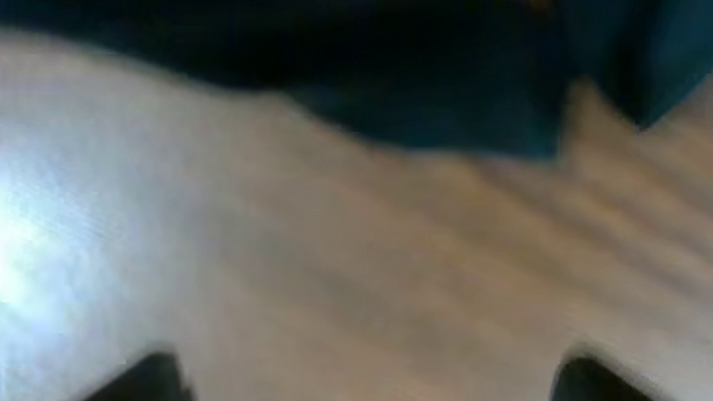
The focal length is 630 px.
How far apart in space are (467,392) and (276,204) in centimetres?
8.1

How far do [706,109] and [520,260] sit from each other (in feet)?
0.204

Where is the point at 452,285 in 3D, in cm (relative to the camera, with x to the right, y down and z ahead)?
(2.8, 2.5, 18.2)

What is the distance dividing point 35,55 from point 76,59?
15mm

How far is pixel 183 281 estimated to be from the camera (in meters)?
0.204

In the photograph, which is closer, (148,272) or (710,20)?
(710,20)

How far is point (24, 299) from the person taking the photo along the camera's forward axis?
0.220m

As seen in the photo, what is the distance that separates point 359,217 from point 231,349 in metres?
0.062

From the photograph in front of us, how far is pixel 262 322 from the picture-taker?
19.9cm

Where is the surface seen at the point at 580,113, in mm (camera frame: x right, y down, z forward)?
(60, -23, 168)

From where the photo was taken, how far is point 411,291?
0.186 m

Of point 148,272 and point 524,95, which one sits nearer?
point 524,95

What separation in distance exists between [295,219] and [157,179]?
0.048 m

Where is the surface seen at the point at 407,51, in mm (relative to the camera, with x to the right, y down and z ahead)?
(14, -41, 176)

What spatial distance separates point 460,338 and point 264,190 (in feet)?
0.241

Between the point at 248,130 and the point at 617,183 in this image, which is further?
the point at 248,130

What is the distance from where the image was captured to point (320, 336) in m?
0.195

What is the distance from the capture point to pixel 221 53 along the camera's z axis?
18.9cm

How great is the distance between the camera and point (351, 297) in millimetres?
191

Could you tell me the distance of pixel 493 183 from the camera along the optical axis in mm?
176

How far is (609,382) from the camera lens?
0.078 m
